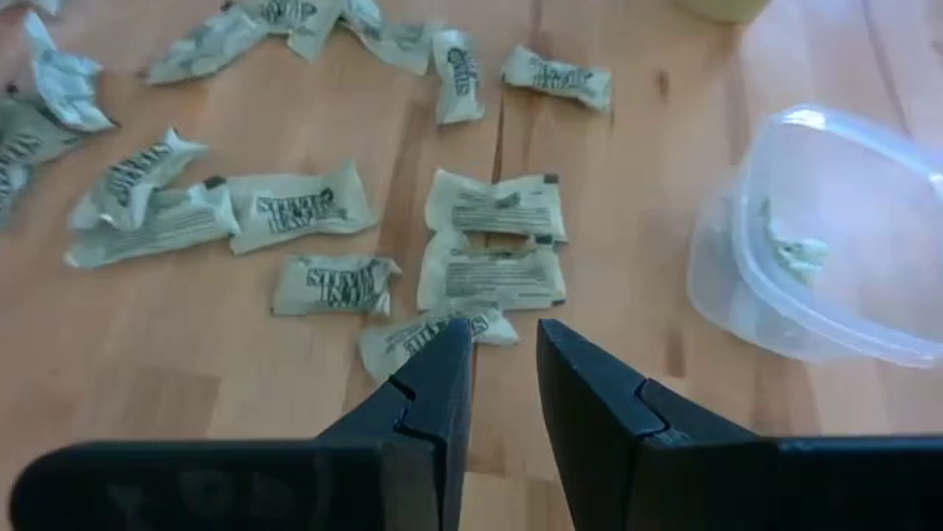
Question: The packet @ <565, 80>, relative to the gripper: left side or right side?
A) left
B) right
Answer: B)

Question: What's the gripper-frame vertical offset between the gripper's line and the packet @ <565, 80>?
A) 5.6 cm down
B) 5.6 cm up
Answer: B)

Question: How far must the jaws travel forward to reach the level of the packet @ <565, 80>?
A) 15.0 cm
B) 32.3 cm
C) 69.6 cm
Answer: A)

